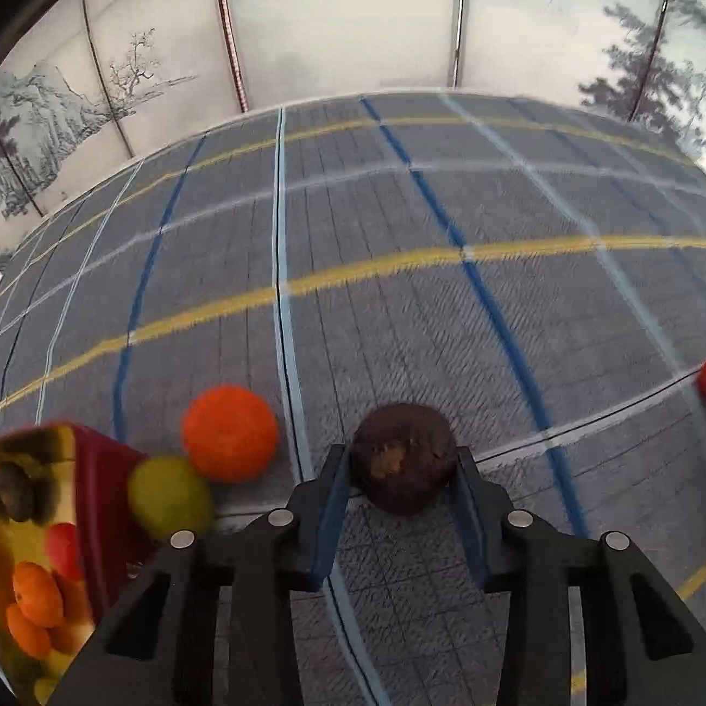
Which way would you flick the dark wrinkled fruit located at x=404, y=449, left or right from the camera's view, to shrink its gap to the green fruit located at x=169, y=498?
Left
To nest the green fruit located at x=169, y=498 onto the dark wrinkled fruit located at x=404, y=449, which horizontal direction must the green fruit located at x=169, y=498 move as the camera sees it: left or right?
Right
